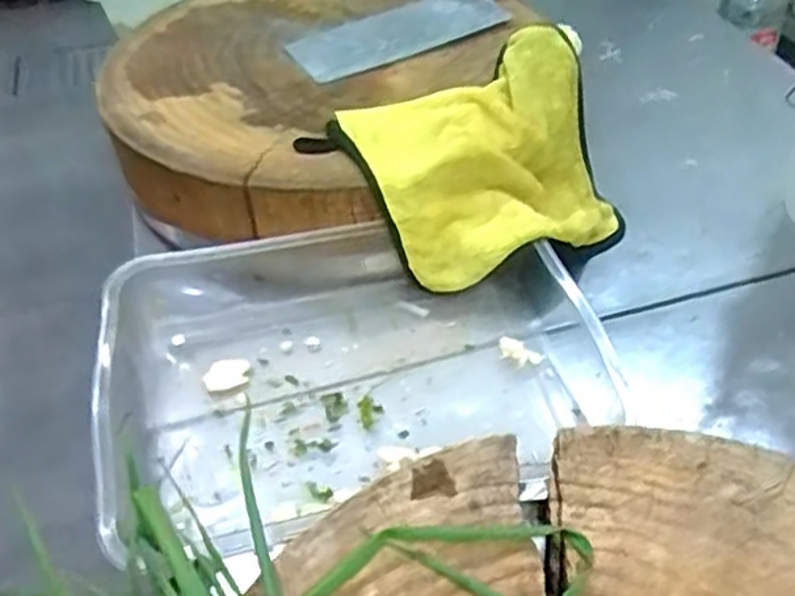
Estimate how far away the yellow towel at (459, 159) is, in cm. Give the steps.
Endpoints: (297, 151), (566, 28)
Real size ≈ 25.9 cm
Size in the image = √((566 − 297)² + (151 − 28)²) = 296 px
Focal length ≈ 810 px
Distance from the camera = focal length × real size ÷ size in the image = 810 × 25.9 ÷ 296 = 70.9 cm
